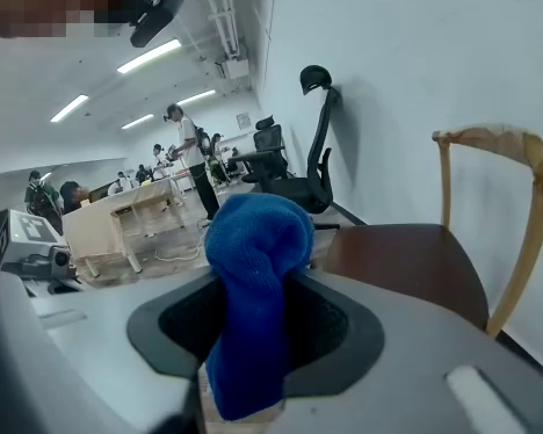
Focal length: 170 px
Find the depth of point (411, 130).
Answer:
Approximately 0.524 metres
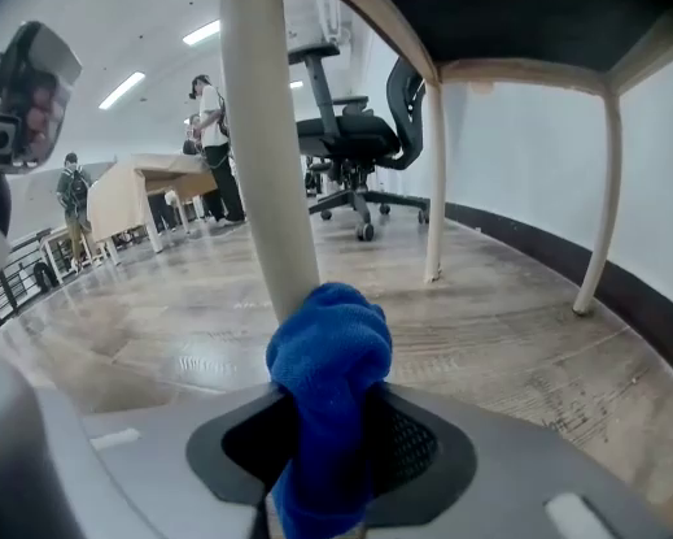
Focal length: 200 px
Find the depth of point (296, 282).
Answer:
Approximately 0.104 metres
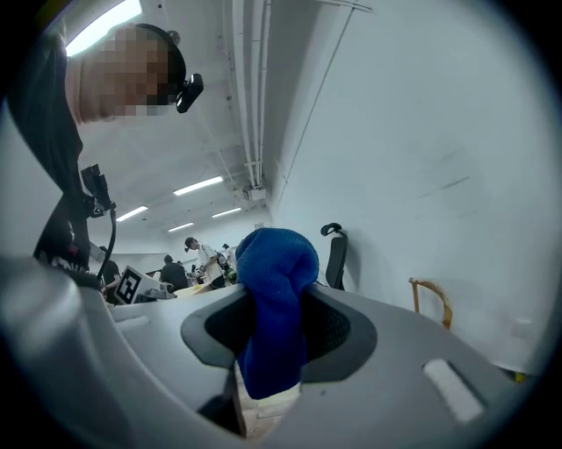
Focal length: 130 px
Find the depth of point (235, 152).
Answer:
Approximately 3.135 metres
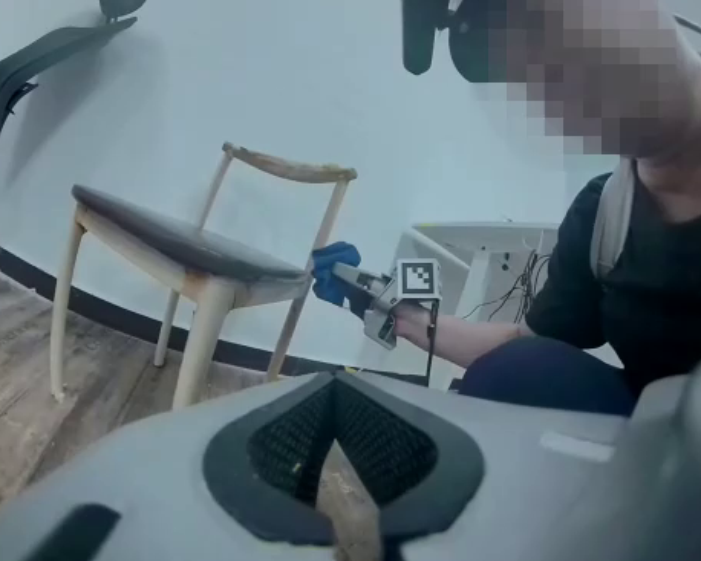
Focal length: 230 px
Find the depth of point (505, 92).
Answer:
Approximately 1.319 metres
